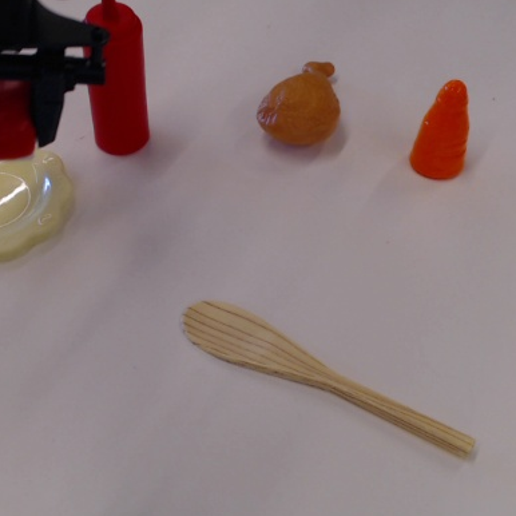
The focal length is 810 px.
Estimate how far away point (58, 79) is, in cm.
39.9
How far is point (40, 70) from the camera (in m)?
0.404
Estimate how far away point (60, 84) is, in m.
0.401
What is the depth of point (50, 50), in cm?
39.1
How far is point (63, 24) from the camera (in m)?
0.400
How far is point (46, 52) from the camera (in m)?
0.413
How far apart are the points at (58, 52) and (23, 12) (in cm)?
3.5
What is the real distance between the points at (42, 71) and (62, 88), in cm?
1.3
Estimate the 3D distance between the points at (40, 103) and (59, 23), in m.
0.041
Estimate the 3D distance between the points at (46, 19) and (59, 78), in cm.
3.0
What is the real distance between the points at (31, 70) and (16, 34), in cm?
2.8
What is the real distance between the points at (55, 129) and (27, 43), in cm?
5.4
